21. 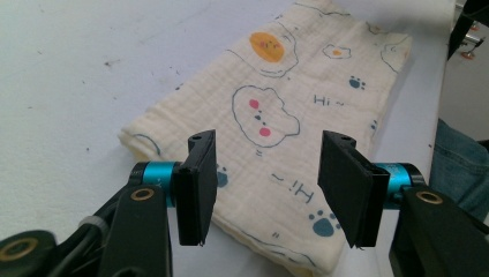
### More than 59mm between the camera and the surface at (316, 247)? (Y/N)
Y

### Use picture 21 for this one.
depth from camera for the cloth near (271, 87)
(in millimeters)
approx. 205mm

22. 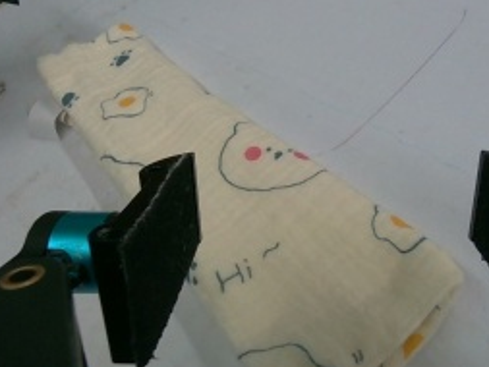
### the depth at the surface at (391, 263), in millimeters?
approx. 138mm

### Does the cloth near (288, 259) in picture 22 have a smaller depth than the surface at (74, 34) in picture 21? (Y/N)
Y

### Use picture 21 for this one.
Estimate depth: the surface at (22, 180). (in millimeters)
approx. 143mm

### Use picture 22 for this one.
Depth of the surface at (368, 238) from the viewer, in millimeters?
approx. 147mm

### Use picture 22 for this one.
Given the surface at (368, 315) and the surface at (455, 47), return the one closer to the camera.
the surface at (368, 315)

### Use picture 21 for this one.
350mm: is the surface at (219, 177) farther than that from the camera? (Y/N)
N

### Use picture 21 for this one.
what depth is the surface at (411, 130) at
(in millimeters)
approx. 212mm

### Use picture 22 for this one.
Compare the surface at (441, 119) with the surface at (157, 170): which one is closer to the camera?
the surface at (157, 170)

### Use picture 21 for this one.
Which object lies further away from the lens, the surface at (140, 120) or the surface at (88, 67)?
the surface at (88, 67)

